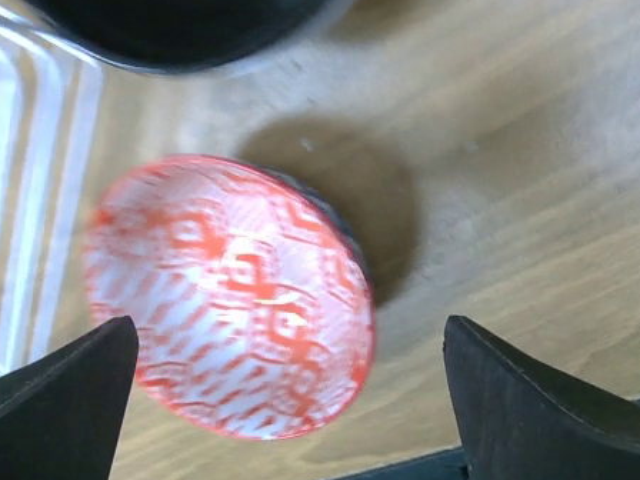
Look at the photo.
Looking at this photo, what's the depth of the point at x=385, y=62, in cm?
20.9

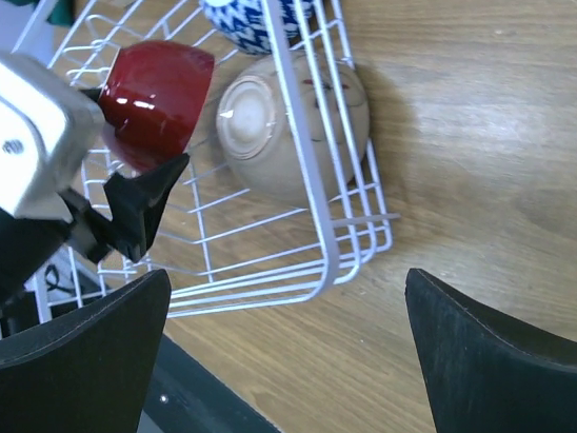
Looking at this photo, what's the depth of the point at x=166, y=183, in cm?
25.5

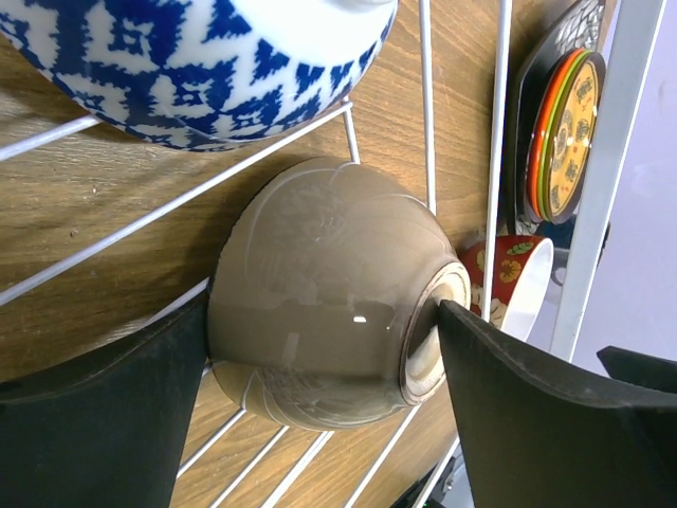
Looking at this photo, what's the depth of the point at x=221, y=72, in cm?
8.4

